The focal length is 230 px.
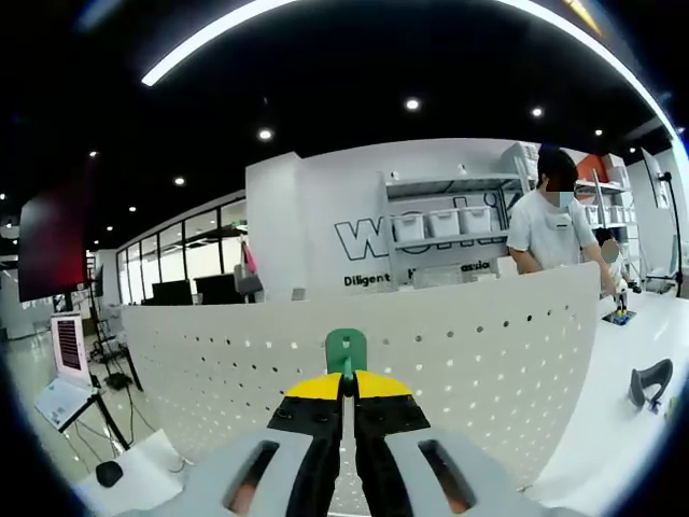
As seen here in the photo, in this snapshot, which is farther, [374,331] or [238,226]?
[238,226]

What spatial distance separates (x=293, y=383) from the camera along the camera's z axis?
189 millimetres

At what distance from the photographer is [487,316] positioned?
156 mm

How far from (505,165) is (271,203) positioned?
116.36 inches

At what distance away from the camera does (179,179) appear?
2444mm

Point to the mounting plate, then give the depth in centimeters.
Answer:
(463, 355), 16.0 centimeters

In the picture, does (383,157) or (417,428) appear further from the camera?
(383,157)

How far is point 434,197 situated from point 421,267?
835 millimetres

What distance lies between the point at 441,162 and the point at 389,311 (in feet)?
9.406

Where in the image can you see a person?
(554,226)

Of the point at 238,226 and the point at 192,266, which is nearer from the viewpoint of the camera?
the point at 238,226

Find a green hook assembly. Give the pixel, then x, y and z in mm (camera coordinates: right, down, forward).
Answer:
(346, 349), at (-1, 49, 129)

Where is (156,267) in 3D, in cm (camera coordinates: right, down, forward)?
(-441.7, 3.0, 388.9)

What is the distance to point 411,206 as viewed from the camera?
2485 millimetres

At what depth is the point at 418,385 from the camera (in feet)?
0.551

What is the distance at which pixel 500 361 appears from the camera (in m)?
0.154

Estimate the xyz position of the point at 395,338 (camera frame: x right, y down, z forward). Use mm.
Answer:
(37, 57, 170)

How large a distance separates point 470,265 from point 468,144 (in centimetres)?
159.8

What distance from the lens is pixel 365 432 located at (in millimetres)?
62

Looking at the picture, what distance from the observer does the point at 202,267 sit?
11.826 feet
